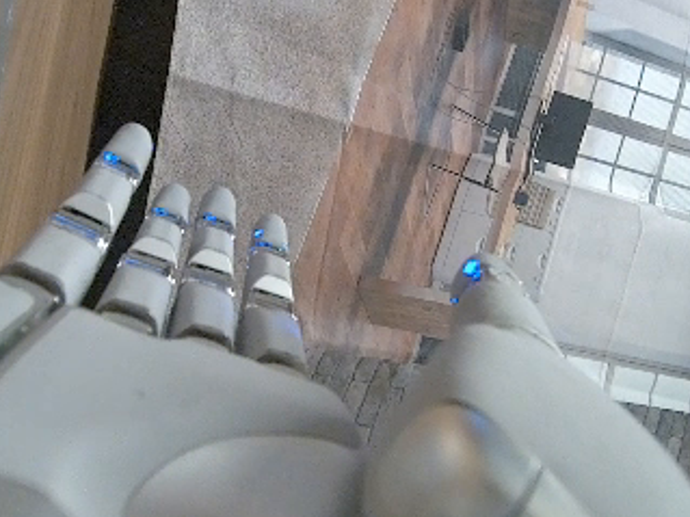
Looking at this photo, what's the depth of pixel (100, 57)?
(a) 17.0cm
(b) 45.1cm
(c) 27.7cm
(b)
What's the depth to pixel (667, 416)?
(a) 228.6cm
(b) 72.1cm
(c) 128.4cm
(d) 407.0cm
(b)
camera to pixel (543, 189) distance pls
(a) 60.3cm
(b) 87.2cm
(a)
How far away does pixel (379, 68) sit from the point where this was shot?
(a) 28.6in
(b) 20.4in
(b)
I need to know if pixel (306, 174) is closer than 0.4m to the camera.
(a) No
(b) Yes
(a)
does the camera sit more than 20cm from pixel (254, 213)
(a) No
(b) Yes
(b)
